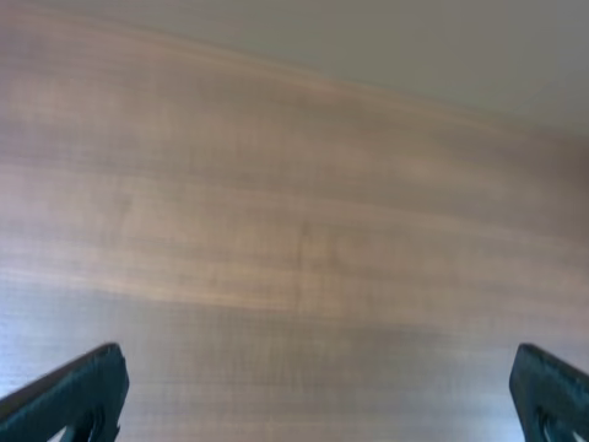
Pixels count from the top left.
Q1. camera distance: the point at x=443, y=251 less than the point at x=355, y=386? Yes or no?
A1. No.

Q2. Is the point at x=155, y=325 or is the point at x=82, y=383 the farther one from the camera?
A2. The point at x=155, y=325.

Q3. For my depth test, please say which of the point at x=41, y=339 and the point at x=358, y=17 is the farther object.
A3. The point at x=358, y=17.

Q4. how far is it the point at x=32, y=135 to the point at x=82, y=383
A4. About 15.6 inches.

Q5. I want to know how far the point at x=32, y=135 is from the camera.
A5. About 15.7 inches.

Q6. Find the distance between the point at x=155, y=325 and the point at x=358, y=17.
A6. About 17.6 inches.

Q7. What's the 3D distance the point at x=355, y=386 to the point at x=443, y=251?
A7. About 7.5 inches.

